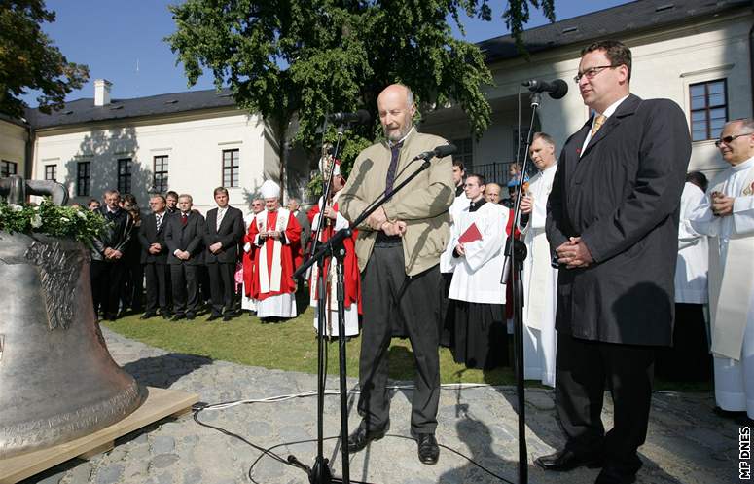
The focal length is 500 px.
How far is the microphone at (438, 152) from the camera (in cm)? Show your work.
Opposite edges: (415, 157), (457, 148)
Physical size parallel to the image plane ≈ 20.9 cm
Apparent size = √((457 - 415)² + (157 - 148)²) = 43 px
Distance = focal length · physical size / apparent size = 500 · 20.9 / 43 = 243.0 cm
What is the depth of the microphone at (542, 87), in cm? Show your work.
Opposite edges: (522, 85), (567, 83)
Physical size parallel to the image plane ≈ 23.4 cm
Apparent size = √((567 - 522)² + (85 - 83)²) = 45 px
Distance = focal length · physical size / apparent size = 500 · 23.4 / 45 = 260.0 cm
